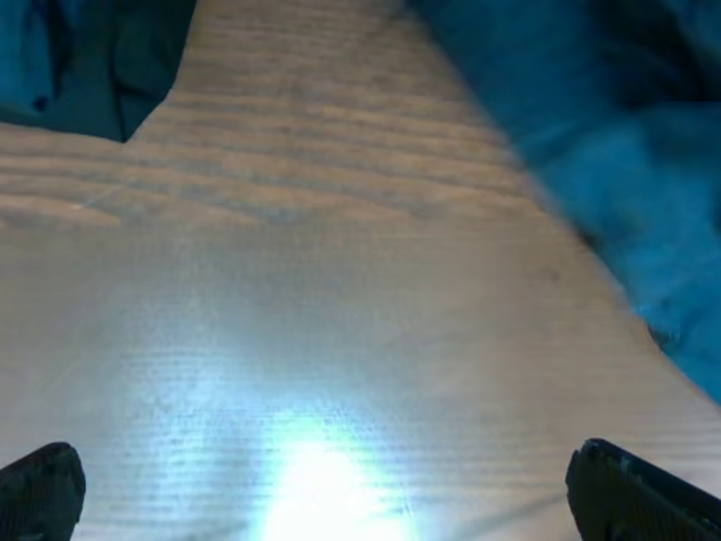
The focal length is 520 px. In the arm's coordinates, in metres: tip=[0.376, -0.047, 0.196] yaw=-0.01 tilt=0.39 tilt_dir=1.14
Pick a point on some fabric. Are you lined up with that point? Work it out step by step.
Fabric: at (118, 38)
Spot straight below the gripper: (266, 307)
Error right in the picture ≈ -0.071 m
Error up in the picture ≈ 0.133 m
Picture right, in the arm's axes = (cos(yaw), sin(yaw)) = (cos(-0.01), sin(-0.01)) = (1.000, -0.010)
Picture up, in the arm's axes = (-sin(yaw), cos(yaw)) = (0.010, 1.000)
Move = error right * picture right + error up * picture up = -0.071 * (1.000, -0.010) + 0.133 * (0.010, 1.000) = (-0.070, 0.134) m
Target = tip + move = (0.376, -0.047) + (-0.070, 0.134) = (0.306, 0.087) m
Length of the move = sqrt((-0.070)^2 + 0.134^2) = 0.151 m
Lined up (within 0.02 m)? 0.151 >= 0.02, so no
